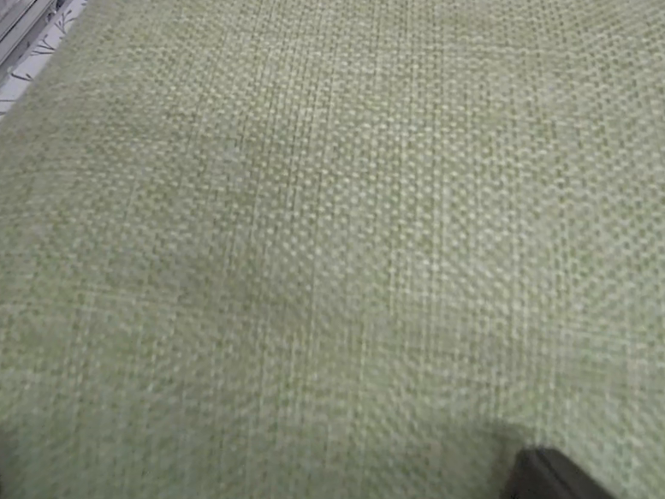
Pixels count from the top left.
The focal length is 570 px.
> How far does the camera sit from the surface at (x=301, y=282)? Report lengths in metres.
around 0.100 m
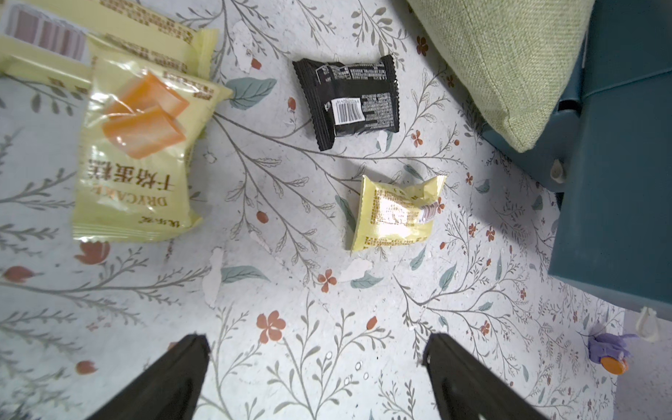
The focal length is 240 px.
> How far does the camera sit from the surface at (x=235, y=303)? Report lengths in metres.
around 0.137 m
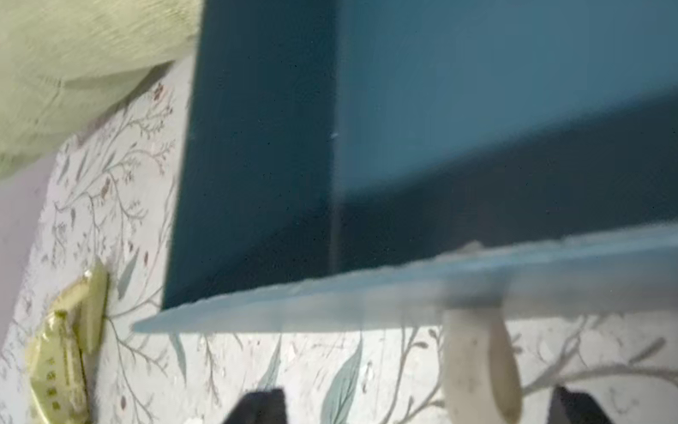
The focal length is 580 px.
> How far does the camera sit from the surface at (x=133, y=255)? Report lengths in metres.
around 0.394 m
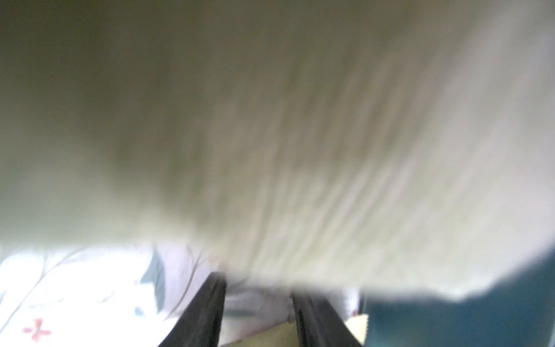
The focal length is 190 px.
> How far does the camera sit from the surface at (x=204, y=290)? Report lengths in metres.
around 0.080 m
